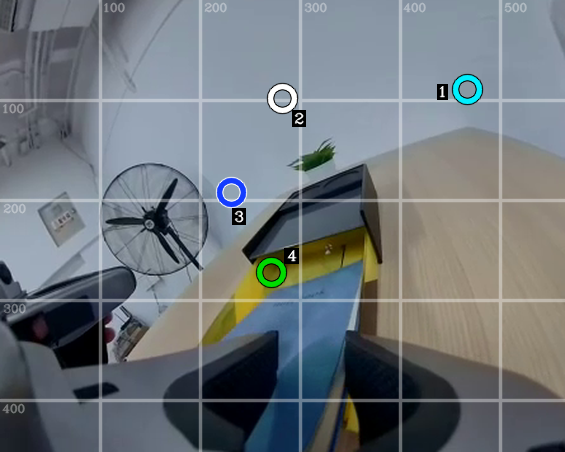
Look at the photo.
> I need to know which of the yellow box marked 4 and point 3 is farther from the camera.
That's point 3.
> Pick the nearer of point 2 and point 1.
That would be point 1.
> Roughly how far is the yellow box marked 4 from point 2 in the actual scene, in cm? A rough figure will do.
It comes to 82 centimeters.
